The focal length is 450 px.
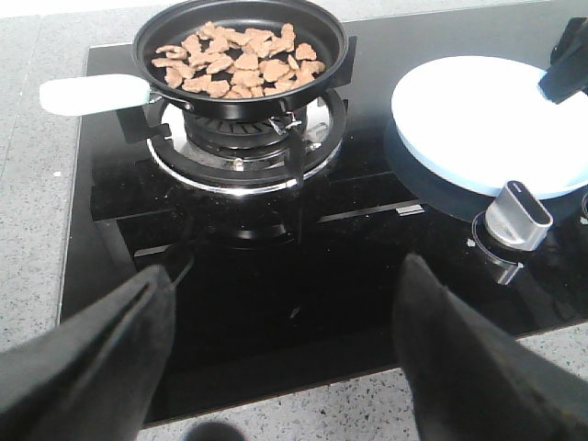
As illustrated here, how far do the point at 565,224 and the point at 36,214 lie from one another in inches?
15.95

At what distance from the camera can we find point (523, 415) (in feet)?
0.218

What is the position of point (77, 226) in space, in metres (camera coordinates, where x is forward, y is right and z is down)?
(0.340, -0.163, 0.020)

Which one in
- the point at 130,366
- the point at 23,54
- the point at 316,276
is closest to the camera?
the point at 130,366

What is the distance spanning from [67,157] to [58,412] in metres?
0.374

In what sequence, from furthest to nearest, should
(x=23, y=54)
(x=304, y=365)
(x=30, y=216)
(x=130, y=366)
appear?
(x=23, y=54), (x=30, y=216), (x=304, y=365), (x=130, y=366)

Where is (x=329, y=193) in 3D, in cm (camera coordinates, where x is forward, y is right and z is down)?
(36.5, 2.8, -0.5)

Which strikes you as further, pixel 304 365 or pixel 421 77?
pixel 421 77

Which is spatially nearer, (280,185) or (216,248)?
(216,248)

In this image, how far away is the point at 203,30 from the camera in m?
0.403

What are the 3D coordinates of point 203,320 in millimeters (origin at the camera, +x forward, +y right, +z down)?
(289, -58, 77)

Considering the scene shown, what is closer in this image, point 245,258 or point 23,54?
point 245,258

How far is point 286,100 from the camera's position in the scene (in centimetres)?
31.0

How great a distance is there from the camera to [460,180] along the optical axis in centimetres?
35.4

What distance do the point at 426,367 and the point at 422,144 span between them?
0.302 metres

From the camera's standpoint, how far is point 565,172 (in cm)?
36.6

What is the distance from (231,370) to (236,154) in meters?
0.172

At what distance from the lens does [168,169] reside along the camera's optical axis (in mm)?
372

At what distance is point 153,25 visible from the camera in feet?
1.226

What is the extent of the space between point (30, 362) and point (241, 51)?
344 mm

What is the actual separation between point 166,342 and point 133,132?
0.979ft

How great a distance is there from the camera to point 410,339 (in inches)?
4.03

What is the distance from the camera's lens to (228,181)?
0.355 meters
